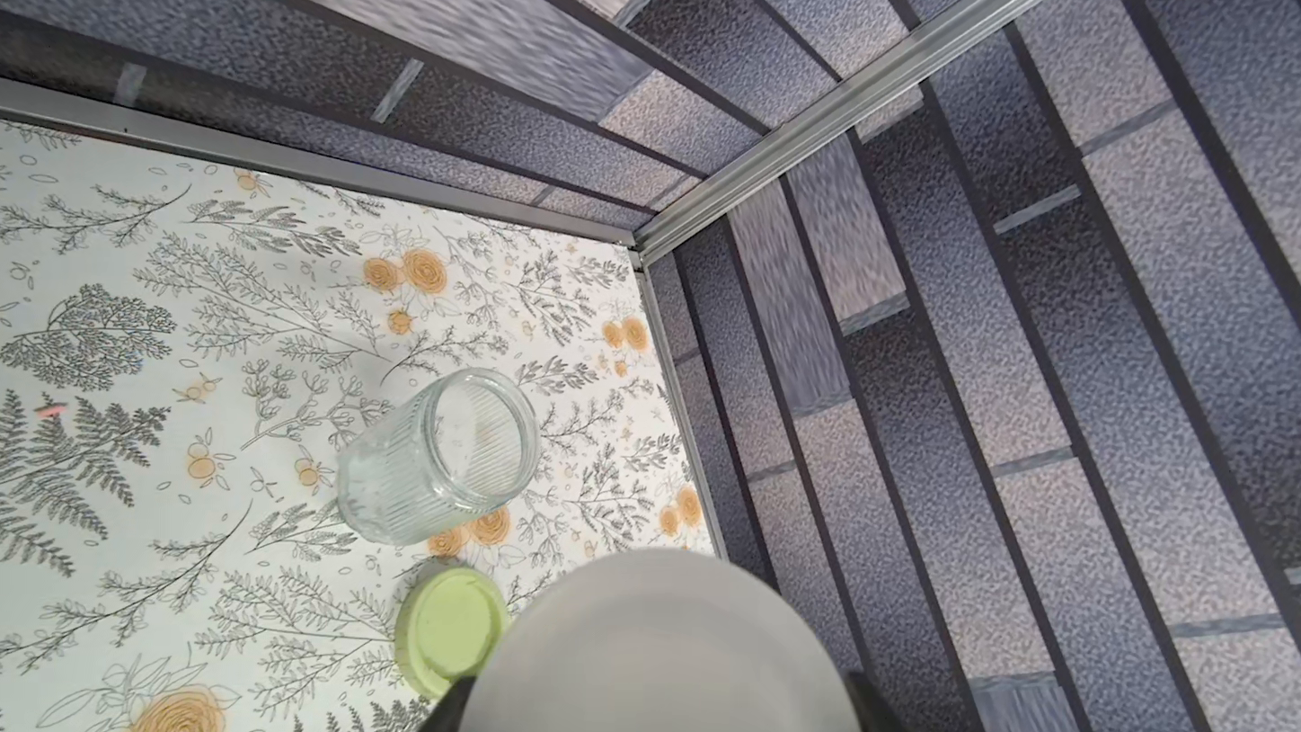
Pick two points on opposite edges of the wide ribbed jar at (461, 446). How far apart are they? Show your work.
Physical span ≈ 13.6 cm
Edge pixels: (339, 504), (534, 412)
Apparent span = sqrt((534 - 339)^2 + (504 - 412)^2) = 216 px
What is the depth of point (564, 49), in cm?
49.7
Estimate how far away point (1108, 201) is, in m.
0.533
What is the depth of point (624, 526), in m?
0.596
